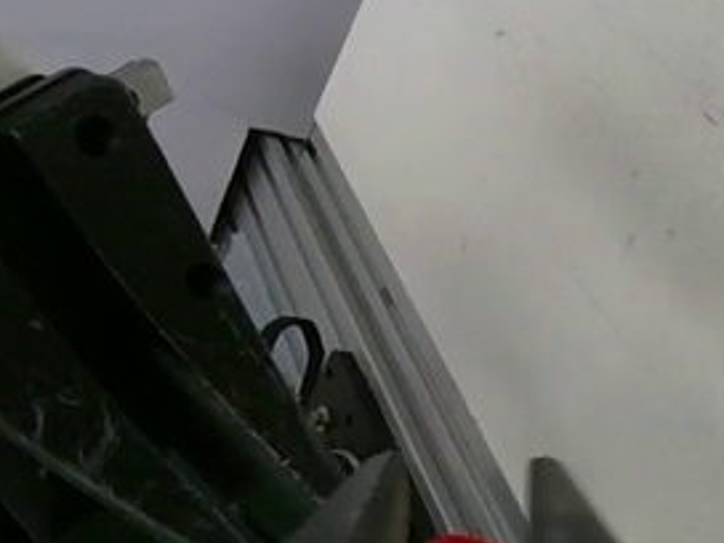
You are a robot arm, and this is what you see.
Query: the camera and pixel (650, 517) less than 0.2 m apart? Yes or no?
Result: No
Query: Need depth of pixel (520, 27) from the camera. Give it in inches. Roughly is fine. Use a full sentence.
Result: Measured from the camera, pixel (520, 27) is 20 in away.
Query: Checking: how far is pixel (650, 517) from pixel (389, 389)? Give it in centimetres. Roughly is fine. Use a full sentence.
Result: Pixel (650, 517) and pixel (389, 389) sit about 21 cm from each other.
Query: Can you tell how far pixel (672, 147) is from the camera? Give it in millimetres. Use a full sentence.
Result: In camera coordinates, pixel (672, 147) has a depth of 390 mm.
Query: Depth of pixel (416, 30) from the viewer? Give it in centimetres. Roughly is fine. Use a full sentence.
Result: The distance from the camera to pixel (416, 30) is 59 cm.
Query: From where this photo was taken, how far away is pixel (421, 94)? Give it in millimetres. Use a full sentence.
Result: Looking through the camera, pixel (421, 94) is about 571 mm away.
